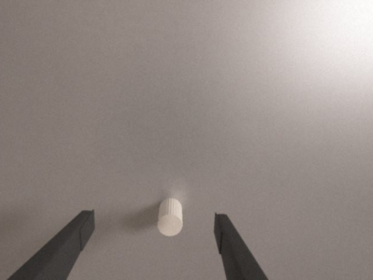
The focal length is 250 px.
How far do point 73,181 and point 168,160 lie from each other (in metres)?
0.070

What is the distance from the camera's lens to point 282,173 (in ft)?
0.599

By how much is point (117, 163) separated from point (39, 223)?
0.259 feet

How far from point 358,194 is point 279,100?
9.5 cm

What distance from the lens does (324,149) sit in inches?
7.05

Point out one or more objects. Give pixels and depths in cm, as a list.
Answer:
- cap (170, 217): 16.3 cm

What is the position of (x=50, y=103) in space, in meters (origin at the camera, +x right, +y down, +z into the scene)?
(-0.091, -0.025, 0.163)

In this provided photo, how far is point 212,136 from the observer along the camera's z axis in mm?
173

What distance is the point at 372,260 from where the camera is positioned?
0.670 ft

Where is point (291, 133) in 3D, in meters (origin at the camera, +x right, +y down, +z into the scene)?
(0.072, -0.005, 0.175)

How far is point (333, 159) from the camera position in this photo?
0.181 meters

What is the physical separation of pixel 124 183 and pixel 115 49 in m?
0.092

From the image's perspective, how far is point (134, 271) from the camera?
0.199m

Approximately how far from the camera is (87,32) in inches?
6.03

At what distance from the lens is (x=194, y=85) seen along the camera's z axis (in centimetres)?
16.4
